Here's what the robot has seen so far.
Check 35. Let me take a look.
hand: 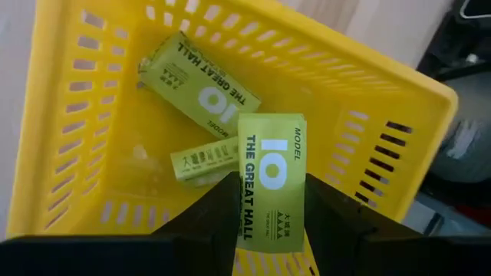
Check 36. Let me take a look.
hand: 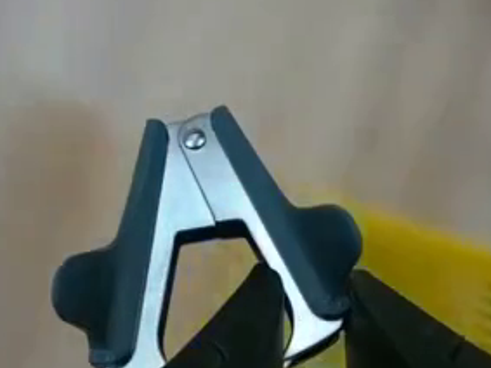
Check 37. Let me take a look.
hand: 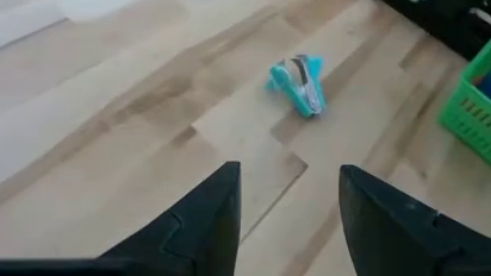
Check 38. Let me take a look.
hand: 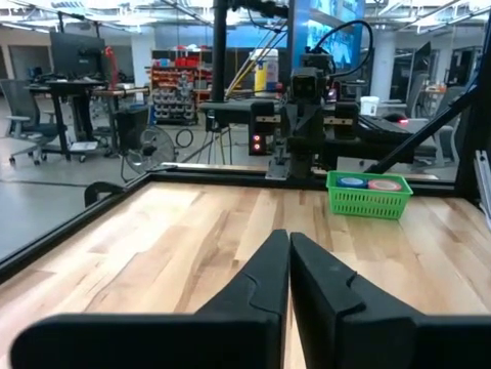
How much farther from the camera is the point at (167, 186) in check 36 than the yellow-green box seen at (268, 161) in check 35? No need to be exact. 1 inch
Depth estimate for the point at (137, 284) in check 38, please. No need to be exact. 16 inches
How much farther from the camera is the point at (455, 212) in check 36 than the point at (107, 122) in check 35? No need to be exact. 7 inches
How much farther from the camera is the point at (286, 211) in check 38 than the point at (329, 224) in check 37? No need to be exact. 12 inches
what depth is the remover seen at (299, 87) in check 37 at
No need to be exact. 13 inches
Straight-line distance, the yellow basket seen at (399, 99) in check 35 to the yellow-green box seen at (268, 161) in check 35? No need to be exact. 3 inches
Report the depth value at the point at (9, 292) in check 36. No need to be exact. 8 inches
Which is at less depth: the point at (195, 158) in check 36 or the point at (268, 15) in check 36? The point at (195, 158) in check 36
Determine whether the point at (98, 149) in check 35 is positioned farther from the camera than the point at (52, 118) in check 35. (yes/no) Yes
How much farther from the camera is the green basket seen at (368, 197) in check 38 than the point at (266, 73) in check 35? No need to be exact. 17 inches
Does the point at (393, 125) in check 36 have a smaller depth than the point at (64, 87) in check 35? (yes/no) No
